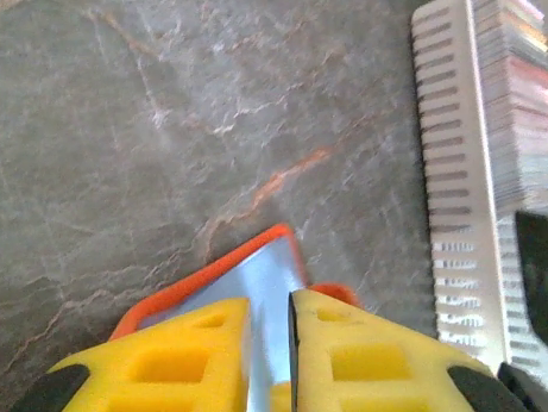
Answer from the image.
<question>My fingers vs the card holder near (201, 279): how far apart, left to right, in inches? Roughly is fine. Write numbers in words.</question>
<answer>one inch to the left</answer>
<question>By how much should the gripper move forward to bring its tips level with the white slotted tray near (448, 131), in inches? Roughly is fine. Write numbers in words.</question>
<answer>seven inches</answer>
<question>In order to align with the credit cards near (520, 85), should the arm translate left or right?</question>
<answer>right</answer>
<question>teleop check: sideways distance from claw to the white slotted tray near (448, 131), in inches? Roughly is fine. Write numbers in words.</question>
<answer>four inches to the right</answer>
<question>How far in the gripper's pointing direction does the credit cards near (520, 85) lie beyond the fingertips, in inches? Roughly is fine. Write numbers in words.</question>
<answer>seven inches</answer>
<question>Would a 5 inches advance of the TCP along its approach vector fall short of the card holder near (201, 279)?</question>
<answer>nope</answer>
